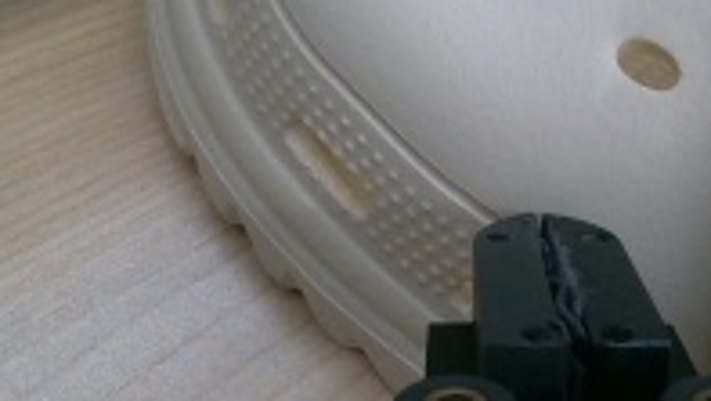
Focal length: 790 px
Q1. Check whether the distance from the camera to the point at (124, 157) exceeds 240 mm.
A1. no

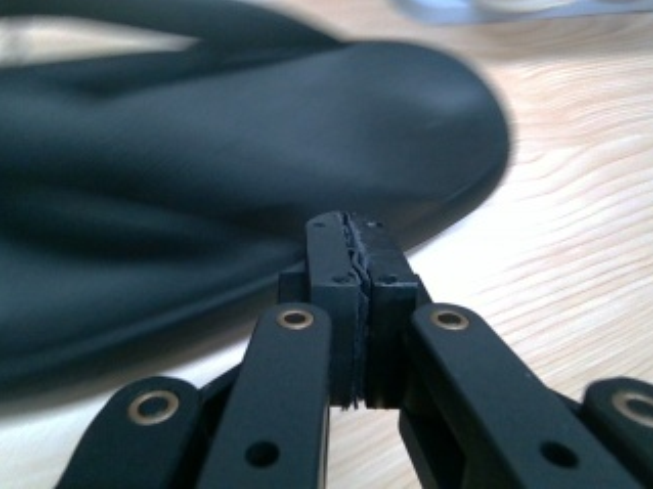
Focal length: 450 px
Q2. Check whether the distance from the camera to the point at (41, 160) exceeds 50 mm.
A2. yes

